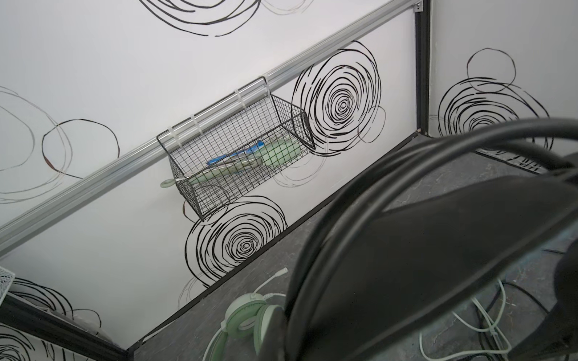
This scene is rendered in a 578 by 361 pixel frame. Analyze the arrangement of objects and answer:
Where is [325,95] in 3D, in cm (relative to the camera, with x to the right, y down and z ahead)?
(10.5, -22.5, 68.7)

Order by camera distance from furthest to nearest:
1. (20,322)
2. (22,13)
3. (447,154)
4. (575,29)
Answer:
(20,322) → (575,29) → (22,13) → (447,154)

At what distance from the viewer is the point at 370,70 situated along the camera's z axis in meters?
0.723

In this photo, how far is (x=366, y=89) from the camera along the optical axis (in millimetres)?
744

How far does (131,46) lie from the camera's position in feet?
1.466

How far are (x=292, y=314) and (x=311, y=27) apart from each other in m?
0.641

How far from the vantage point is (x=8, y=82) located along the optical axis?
0.398 meters

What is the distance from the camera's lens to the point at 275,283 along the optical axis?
2.169 ft

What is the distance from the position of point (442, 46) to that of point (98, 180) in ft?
3.084

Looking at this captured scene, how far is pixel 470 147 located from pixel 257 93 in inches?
20.90

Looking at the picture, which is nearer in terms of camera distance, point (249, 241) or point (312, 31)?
point (312, 31)

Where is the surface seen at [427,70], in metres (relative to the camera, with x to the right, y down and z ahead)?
(0.456, -0.337, 0.786)

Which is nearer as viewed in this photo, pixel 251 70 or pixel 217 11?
pixel 217 11

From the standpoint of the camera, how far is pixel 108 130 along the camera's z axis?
487 mm

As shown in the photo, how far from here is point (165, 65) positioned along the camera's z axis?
0.481 metres

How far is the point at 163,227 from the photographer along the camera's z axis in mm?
633

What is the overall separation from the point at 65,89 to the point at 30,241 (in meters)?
0.313

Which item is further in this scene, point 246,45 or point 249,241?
point 249,241

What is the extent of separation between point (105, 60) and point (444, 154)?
22.02 inches

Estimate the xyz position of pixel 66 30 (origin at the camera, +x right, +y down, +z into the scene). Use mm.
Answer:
(-362, -229, 402)

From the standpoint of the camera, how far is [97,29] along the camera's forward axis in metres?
0.418

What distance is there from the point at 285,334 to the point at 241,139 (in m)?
0.543

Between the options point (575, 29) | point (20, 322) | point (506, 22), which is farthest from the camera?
point (506, 22)
